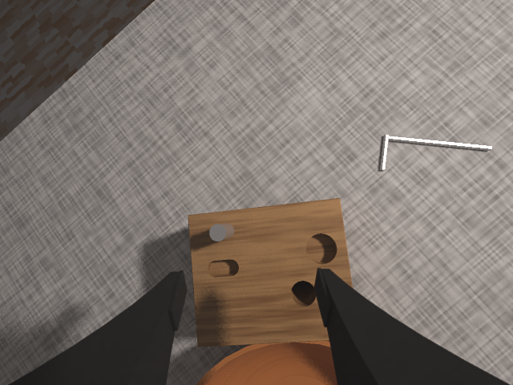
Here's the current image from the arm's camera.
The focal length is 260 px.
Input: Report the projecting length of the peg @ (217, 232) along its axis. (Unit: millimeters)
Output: Approx. 19 mm
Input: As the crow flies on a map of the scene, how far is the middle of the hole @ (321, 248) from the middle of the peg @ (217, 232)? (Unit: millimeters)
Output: Approx. 54 mm
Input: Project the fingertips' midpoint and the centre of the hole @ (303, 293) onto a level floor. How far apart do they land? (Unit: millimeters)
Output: Approx. 28 mm
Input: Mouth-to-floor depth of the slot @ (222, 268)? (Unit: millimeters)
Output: Approx. 7 mm
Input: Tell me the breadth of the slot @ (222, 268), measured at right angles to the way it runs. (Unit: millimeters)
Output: Approx. 9 mm
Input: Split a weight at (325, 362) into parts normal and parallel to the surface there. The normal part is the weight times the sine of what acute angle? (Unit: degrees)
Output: Approx. 52°
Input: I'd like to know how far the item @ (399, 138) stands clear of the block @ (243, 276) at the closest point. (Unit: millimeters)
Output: Approx. 54 mm
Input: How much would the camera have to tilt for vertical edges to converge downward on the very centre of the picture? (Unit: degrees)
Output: Approx. 9°
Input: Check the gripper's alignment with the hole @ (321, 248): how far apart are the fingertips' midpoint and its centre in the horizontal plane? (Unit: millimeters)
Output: Approx. 31 mm
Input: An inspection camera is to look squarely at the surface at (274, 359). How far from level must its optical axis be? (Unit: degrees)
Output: Approx. 52°
